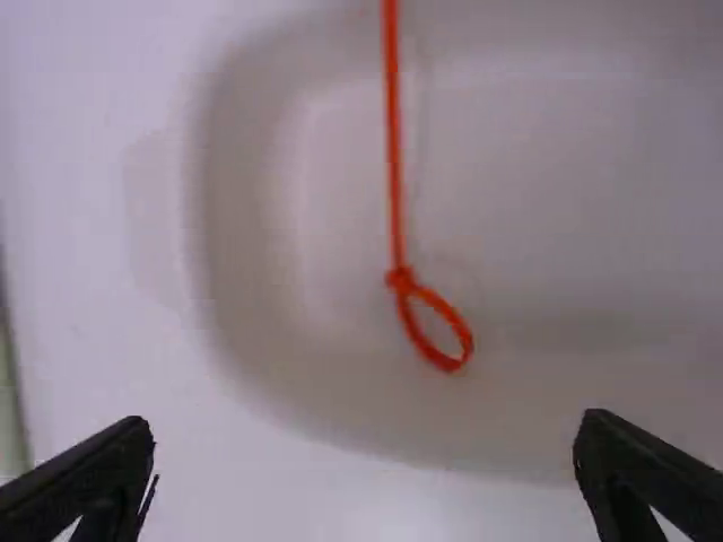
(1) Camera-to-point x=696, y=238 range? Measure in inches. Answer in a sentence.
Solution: It's roughly 5.7 in from the lens.
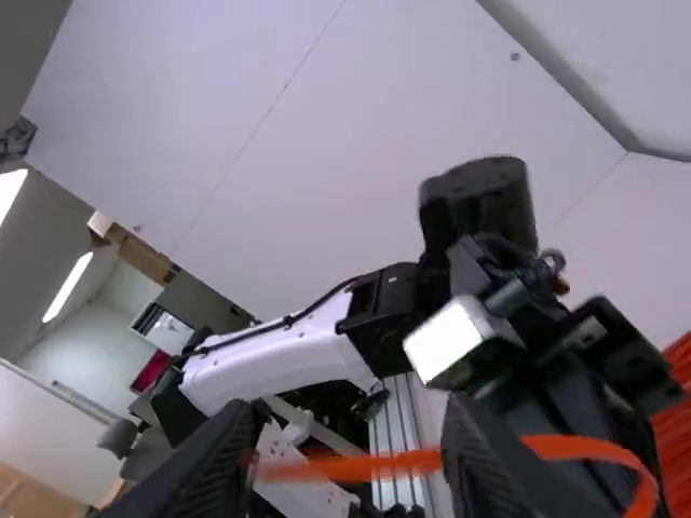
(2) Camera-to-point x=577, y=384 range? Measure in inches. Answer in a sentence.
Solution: It's roughly 7.6 in from the lens.
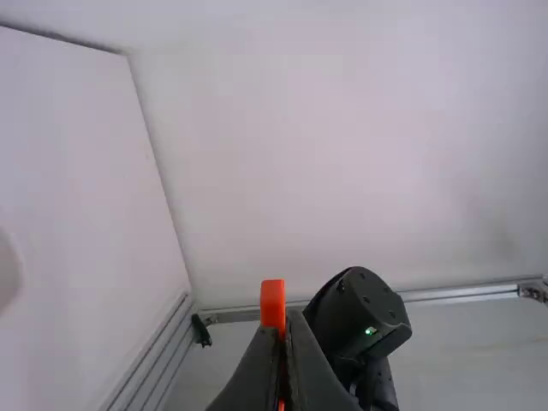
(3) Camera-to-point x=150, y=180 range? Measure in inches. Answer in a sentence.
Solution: It's roughly 35.6 in from the lens.
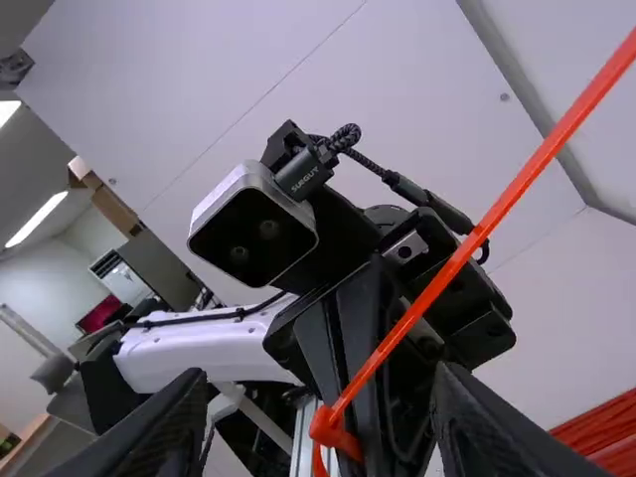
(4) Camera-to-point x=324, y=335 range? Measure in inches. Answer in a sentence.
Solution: It's roughly 6.0 in from the lens.
